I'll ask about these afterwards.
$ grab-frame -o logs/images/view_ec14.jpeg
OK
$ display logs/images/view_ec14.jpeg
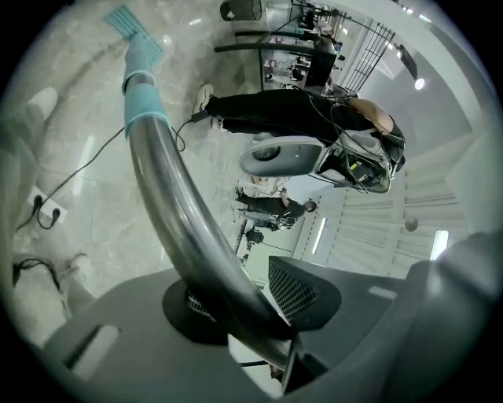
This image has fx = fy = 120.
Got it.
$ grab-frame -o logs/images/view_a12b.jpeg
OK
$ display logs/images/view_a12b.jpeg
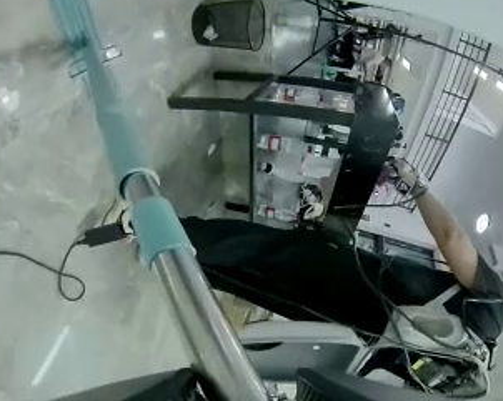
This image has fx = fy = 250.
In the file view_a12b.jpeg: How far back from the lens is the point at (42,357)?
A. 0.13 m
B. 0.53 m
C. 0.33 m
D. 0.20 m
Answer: B
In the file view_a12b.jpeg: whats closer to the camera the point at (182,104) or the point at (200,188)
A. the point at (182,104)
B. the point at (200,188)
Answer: A
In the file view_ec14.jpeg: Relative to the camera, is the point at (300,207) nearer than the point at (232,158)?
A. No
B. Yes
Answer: A
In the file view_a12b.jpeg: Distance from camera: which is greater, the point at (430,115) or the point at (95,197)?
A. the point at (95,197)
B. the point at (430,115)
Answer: B
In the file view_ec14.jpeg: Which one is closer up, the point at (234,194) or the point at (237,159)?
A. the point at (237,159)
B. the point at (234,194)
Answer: A
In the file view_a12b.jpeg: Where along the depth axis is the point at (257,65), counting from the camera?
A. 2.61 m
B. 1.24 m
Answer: B
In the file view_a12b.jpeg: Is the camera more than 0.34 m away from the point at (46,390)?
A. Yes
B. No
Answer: A
